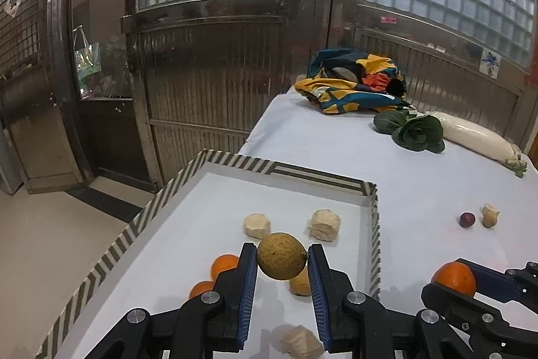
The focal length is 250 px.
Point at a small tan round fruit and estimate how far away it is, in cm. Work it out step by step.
Location: (280, 253)
Opposite edges: (265, 236), (296, 275)
Size in pixels = √((296 − 265)² + (275 − 236)²) = 50 px
Physical size ≈ 2.4 cm
Depth = focal length × physical size / size in pixels = 250 × 2.4 / 50 = 12.0 cm
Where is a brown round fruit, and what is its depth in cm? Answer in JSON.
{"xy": [467, 218], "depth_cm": 27.1}
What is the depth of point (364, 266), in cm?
22.6
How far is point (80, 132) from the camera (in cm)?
126.2
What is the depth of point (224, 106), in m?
0.861
